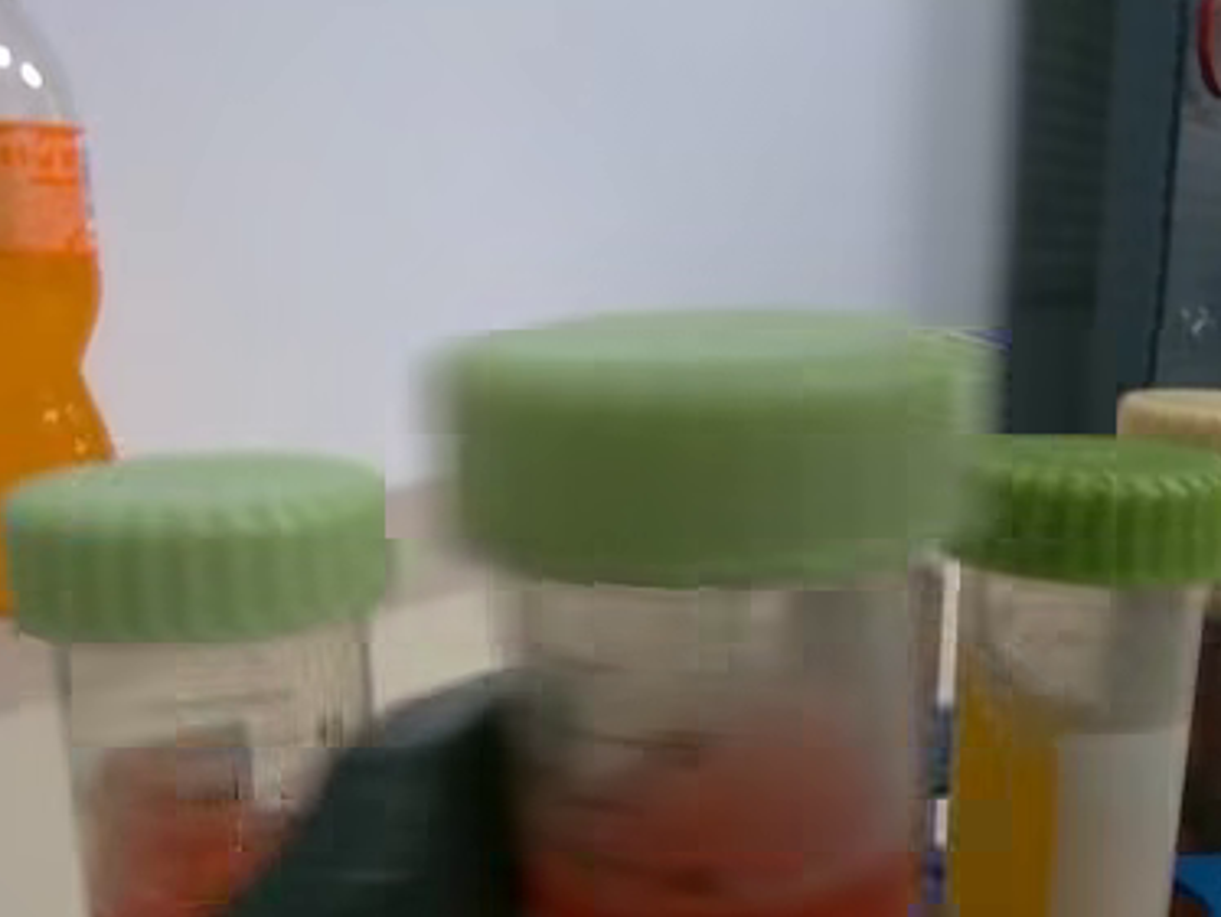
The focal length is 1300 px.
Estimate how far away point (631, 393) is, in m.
0.070
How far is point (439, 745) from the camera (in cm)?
8.3
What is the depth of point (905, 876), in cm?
8.8
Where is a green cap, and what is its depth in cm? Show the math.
Position in the image: (161, 549)
Opposite edges: (8, 548), (386, 548)
Span in pixels = 386 − 8 = 378 px
Real span ≈ 3.3 cm
Depth = focal length × real span / span in pixels = 1300 × 3.3 / 378 = 11.3 cm
